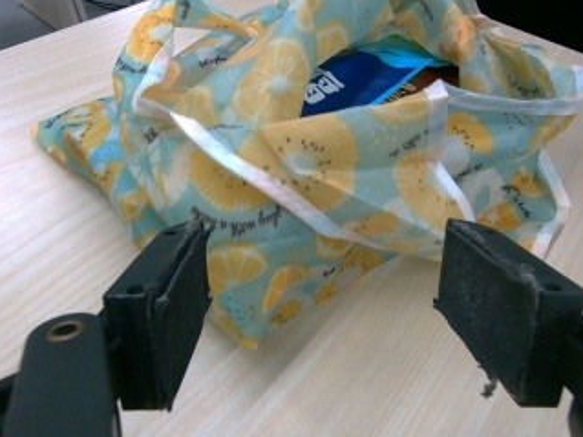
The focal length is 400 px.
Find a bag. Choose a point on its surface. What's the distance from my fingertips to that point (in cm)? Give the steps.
Where the fingertips would meet: pixel (328, 244), depth ≈ 11.4 cm
Bag: pixel (328, 192), depth ≈ 15.4 cm
Forward = object depth − fingertip depth = 15.4 − 11.4 = 4.0 cm
Right of the fingertips ≈ 0.3 cm
Down from the fingertips ≈ -1.7 cm
Straight-line distance = √(forward² + right² + down²) = √(4.0² + 0.3² + (-1.7)²) = 4.4 cm
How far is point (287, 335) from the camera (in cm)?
21.6
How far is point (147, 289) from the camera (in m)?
0.07
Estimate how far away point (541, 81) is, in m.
0.25
